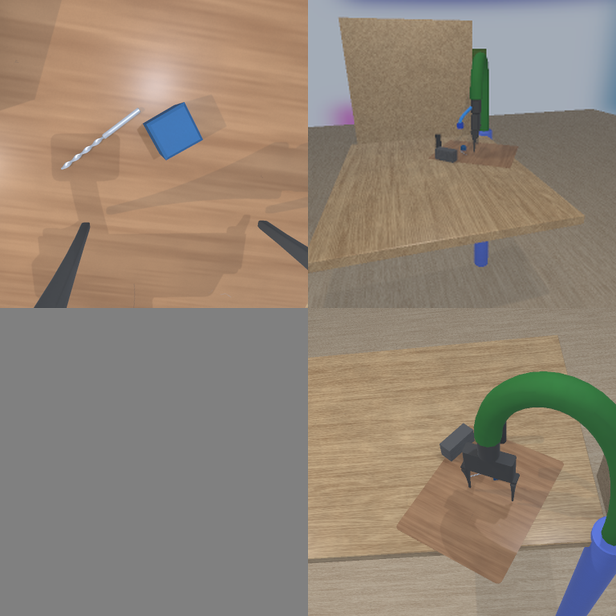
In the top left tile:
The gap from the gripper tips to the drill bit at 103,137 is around 7 cm.
